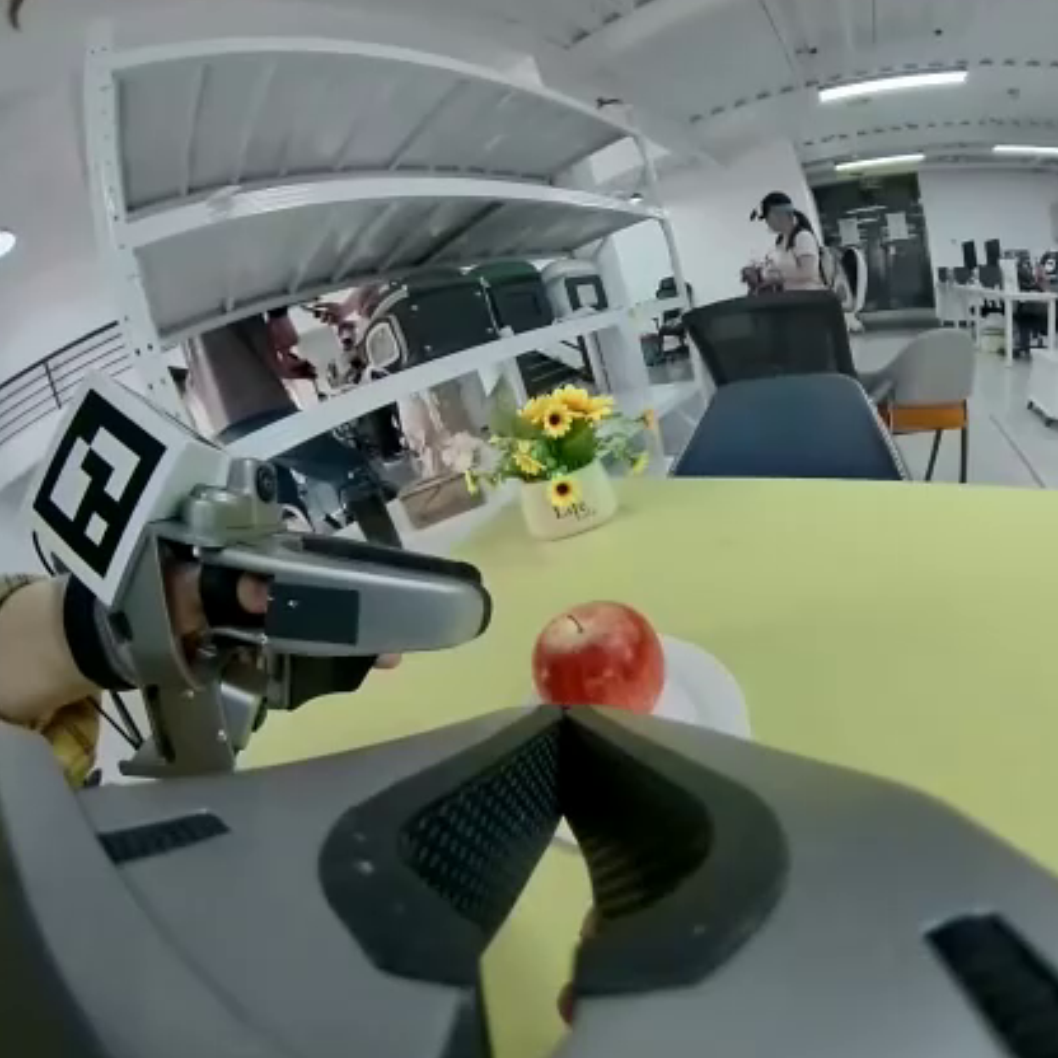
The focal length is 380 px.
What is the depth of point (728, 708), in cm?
21.1
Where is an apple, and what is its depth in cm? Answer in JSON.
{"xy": [598, 652], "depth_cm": 20.3}
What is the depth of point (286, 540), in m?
0.153
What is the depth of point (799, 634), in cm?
24.9
